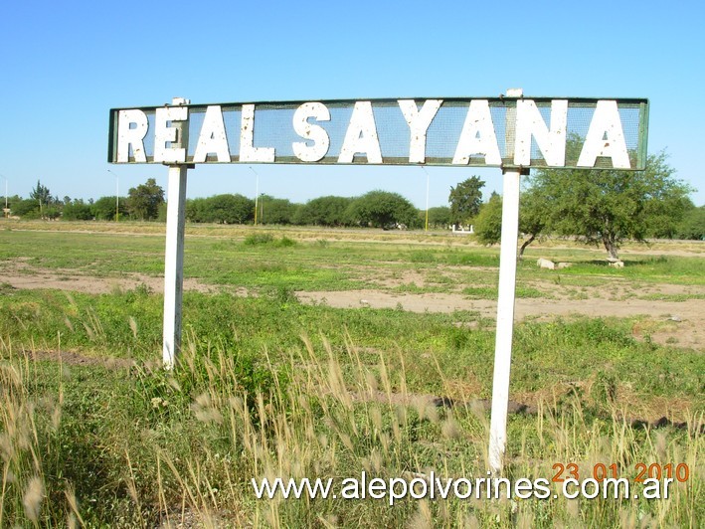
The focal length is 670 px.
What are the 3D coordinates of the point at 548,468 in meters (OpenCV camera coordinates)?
(0.97, 1.01, 3.28)

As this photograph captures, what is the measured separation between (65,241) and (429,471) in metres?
52.6

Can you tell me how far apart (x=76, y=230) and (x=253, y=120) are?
77.2m

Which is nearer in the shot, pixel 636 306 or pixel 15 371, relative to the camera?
pixel 15 371

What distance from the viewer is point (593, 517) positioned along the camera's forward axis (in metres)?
3.14

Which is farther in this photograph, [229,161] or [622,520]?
[229,161]

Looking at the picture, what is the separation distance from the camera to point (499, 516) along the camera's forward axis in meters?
2.96

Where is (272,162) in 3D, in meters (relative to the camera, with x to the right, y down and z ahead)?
(-0.62, -0.80, 5.22)

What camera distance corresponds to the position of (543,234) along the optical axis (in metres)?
36.8

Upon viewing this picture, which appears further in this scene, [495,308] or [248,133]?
[495,308]

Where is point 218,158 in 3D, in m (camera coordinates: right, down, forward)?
(-1.10, -0.87, 5.48)

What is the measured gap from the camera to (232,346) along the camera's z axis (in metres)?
6.50

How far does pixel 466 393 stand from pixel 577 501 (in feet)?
13.8

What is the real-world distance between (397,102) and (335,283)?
16.5 m

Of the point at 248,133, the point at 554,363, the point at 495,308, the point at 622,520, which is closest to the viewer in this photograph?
the point at 622,520

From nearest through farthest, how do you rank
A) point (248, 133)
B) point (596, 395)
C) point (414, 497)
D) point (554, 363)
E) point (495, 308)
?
point (414, 497), point (248, 133), point (596, 395), point (554, 363), point (495, 308)

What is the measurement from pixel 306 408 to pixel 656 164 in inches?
1400

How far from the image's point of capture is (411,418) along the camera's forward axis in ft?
17.5

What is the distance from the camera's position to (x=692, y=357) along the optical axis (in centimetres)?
929

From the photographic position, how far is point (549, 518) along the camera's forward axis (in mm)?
3366

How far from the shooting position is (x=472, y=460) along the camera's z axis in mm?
4230

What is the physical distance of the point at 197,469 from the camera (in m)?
3.62

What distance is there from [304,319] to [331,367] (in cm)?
758
